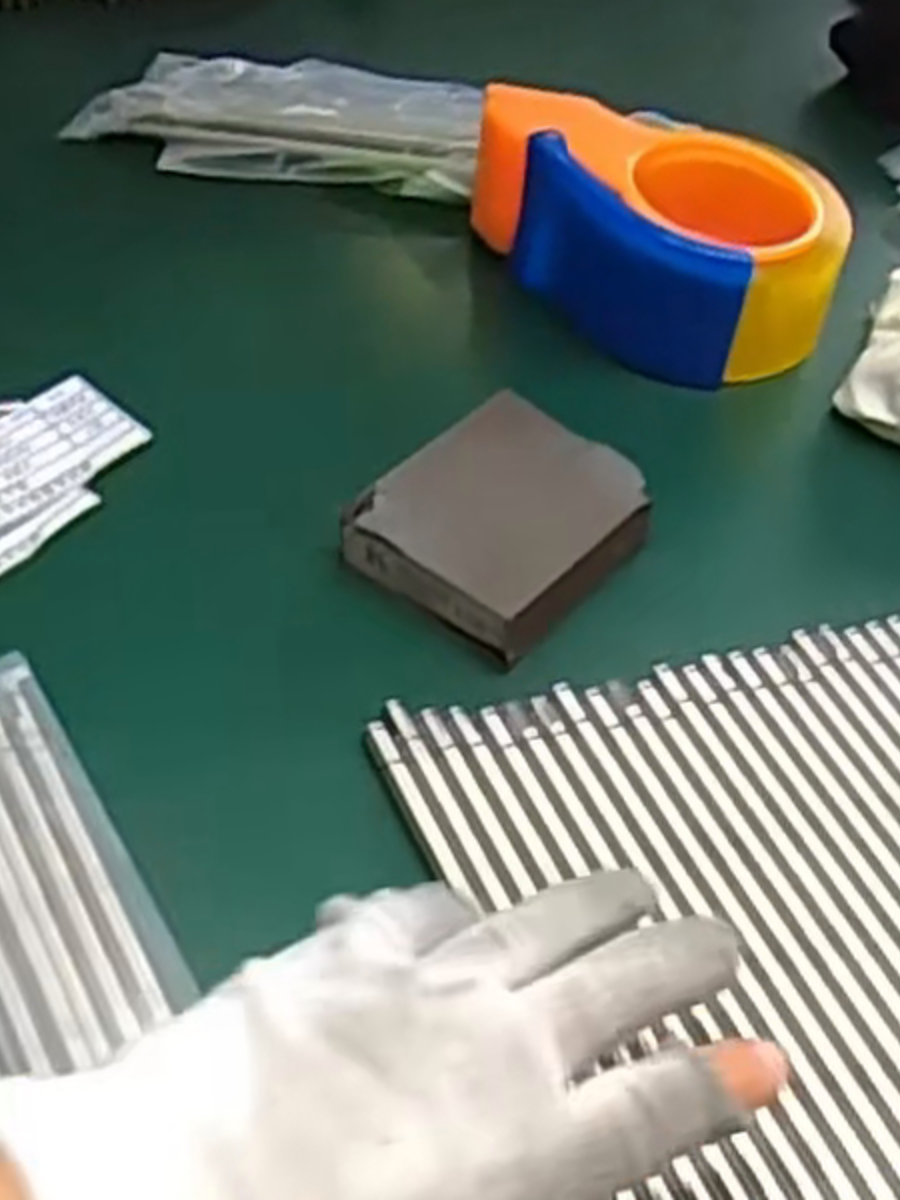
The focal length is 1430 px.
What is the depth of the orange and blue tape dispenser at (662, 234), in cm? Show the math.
Edges: (470, 197), (834, 293)
Actual size ≈ 14.5 cm
Apparent size = √((834 - 470)² + (293 - 197)²) = 376 px
Depth = focal length · actual size / apparent size = 1430 · 14.5 / 376 = 55.1 cm
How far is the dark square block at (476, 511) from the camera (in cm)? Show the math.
Edges: (417, 606), (596, 440)
Actual size ≈ 7.9 cm
Apparent size = √((596 - 417)² + (606 - 440)²) = 244 px
Depth = focal length · actual size / apparent size = 1430 · 7.9 / 244 = 46.3 cm
